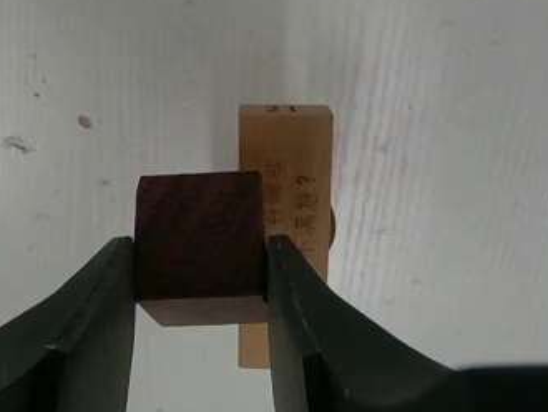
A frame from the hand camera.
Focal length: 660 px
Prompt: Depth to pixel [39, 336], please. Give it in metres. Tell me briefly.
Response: The distance from the camera to pixel [39, 336] is 0.09 m.

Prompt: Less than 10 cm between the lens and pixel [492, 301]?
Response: No.

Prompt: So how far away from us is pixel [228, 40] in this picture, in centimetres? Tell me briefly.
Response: In this image, the depth of pixel [228, 40] is roughly 23 cm.

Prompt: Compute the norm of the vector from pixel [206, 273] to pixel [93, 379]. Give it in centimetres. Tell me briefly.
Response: The distance of pixel [206, 273] from pixel [93, 379] is about 5 cm.

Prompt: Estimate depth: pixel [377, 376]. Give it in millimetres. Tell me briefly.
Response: Pixel [377, 376] is at a depth of 75 mm.

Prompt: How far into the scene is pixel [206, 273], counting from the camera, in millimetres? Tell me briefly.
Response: Looking through the camera, pixel [206, 273] is about 146 mm away.

